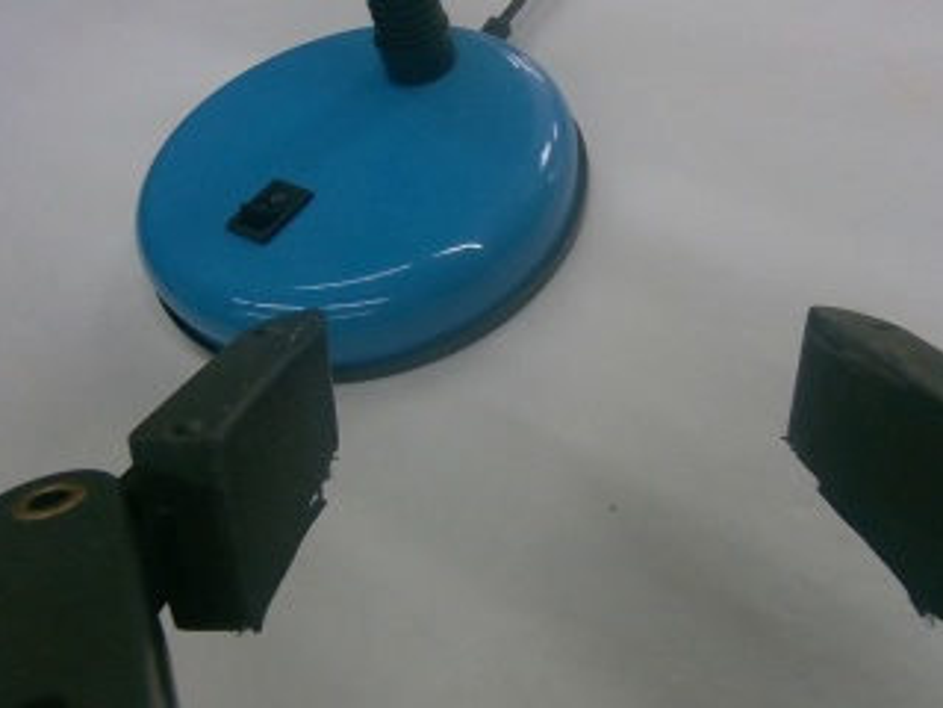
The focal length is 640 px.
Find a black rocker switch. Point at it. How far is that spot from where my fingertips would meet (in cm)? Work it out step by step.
Where the fingertips would meet: at (568, 391), depth ≈ 11.2 cm
Black rocker switch: at (266, 210), depth ≈ 17.7 cm
Ahead = object depth − fingertip depth = 17.7 − 11.2 = 6.5 cm
Right of the fingertips ≈ -7.8 cm
Down from the fingertips ≈ -4.6 cm
Total distance = √(ahead² + right² + down²) = √(6.5² + (-7.8)² + (-4.6)²) = 11.1 cm
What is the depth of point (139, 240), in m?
0.186
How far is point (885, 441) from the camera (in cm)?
8.1
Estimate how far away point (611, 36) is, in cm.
24.7
